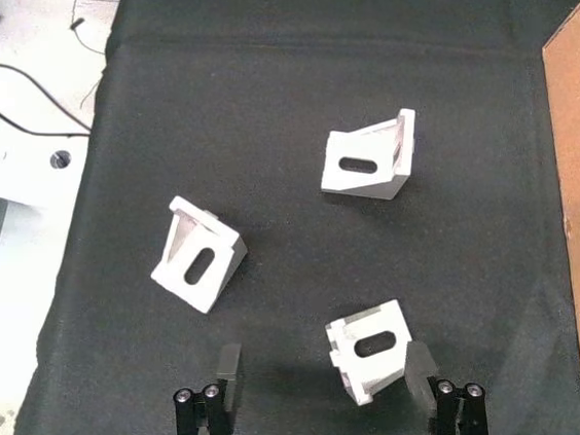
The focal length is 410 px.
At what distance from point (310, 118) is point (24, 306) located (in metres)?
0.47

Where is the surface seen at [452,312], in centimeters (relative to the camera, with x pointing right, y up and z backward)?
(8.7, -5.0, -21.4)

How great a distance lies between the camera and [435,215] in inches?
8.93

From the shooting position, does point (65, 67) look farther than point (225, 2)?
Yes

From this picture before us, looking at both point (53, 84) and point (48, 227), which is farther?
point (53, 84)

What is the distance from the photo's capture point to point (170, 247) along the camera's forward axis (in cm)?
20.7

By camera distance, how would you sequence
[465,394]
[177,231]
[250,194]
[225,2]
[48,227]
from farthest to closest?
[48,227]
[225,2]
[250,194]
[177,231]
[465,394]

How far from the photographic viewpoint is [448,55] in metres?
0.25

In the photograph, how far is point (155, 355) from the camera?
0.692 feet

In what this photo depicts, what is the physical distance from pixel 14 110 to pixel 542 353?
1263mm

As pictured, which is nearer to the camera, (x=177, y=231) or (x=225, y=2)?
(x=177, y=231)

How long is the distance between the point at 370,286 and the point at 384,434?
0.239 feet

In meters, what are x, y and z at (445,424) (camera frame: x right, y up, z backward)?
(0.047, -0.063, -0.122)

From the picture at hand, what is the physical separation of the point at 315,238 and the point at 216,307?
6.5cm

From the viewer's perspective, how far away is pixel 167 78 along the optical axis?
252mm

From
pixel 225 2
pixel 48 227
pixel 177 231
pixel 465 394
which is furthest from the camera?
pixel 48 227

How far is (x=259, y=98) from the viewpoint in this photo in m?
0.25

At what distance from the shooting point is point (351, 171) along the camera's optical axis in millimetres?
231

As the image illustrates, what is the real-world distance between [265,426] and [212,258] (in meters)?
0.09

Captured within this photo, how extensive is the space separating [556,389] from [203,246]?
195mm

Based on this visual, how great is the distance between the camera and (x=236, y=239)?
182 mm

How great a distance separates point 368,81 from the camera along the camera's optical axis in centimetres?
24.8

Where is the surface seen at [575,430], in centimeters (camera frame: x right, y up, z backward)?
(14.1, -10.5, -19.7)
